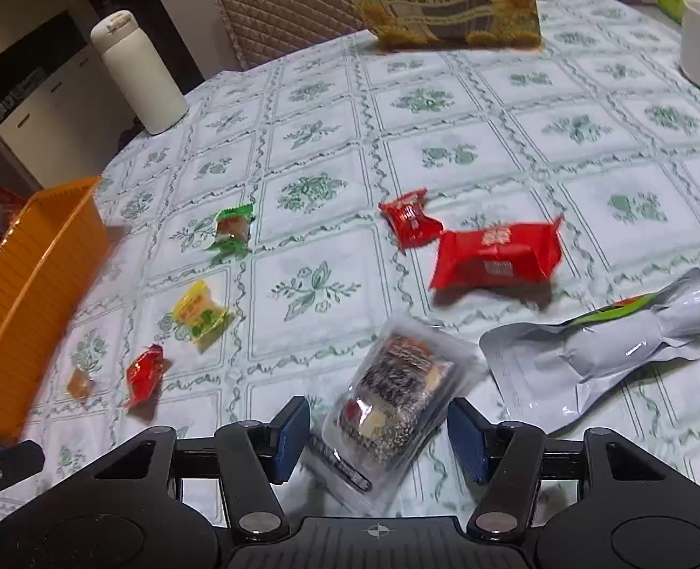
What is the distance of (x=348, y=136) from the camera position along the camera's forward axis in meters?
0.316

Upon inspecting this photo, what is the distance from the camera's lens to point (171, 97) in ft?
1.502

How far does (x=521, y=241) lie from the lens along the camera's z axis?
0.171 metres

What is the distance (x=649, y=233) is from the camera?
18.1cm

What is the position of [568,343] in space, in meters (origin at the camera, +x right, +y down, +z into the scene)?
(0.089, 0.023, 0.147)

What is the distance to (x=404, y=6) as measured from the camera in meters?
0.340

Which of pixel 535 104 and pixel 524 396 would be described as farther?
pixel 535 104

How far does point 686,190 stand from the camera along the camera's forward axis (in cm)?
18.8

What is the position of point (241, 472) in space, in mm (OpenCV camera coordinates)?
(-22, 37, 72)

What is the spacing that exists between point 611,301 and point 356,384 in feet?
0.430

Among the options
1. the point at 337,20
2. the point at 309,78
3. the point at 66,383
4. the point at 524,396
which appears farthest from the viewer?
the point at 337,20

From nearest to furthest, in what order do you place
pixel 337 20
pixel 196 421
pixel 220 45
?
pixel 196 421
pixel 337 20
pixel 220 45

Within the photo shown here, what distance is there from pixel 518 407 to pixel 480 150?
7.04 inches

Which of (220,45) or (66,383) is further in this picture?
(220,45)

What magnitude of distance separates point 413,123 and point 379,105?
0.050m

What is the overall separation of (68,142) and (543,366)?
264.9 centimetres

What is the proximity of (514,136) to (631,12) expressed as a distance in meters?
0.379

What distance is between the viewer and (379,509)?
5.81 inches

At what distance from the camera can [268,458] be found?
3.65 inches

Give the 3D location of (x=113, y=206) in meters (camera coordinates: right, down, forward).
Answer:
(-0.270, -0.092, 0.398)

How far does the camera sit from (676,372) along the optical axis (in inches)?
5.41

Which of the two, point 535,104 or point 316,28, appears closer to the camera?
point 535,104

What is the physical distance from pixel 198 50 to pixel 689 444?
150.7 centimetres
